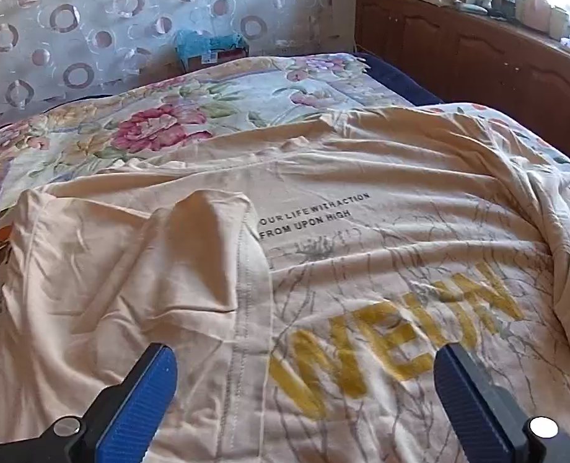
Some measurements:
the point at 51,89 distance to camera (cm): 154
the point at 222,6 distance to camera (cm): 166
viewer distance to the point at 422,331 (cm): 18
distance from the point at 222,6 to the point at 14,132 (cm): 120
depth to the point at 23,157 (cm): 83
sensor-to-point at 183,4 distance (cm): 159
